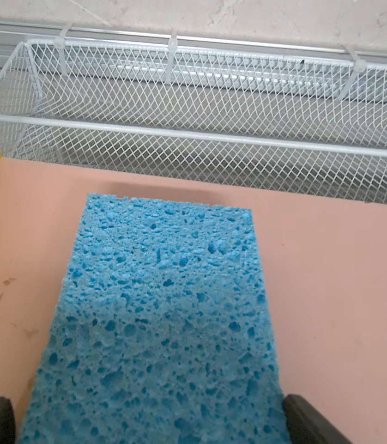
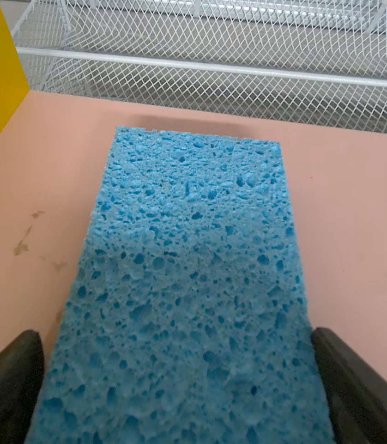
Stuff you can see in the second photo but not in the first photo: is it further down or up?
down

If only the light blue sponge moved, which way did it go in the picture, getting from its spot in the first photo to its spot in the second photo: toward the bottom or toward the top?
toward the top

